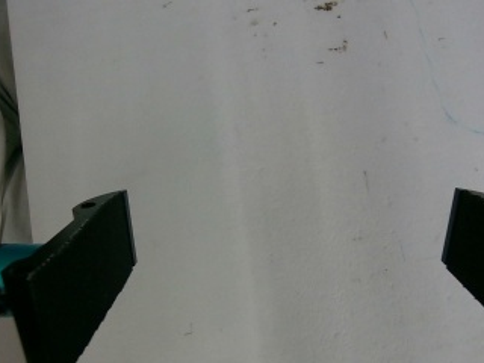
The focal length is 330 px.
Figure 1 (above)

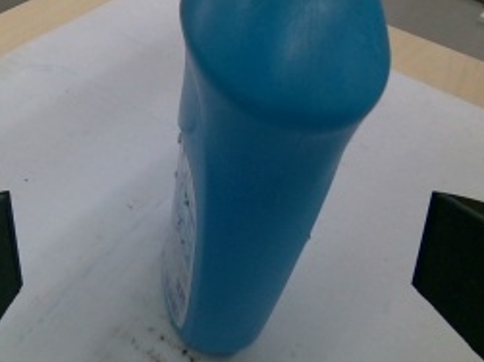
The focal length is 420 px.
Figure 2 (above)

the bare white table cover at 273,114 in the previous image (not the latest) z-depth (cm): 23.3
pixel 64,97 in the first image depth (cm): 24.7
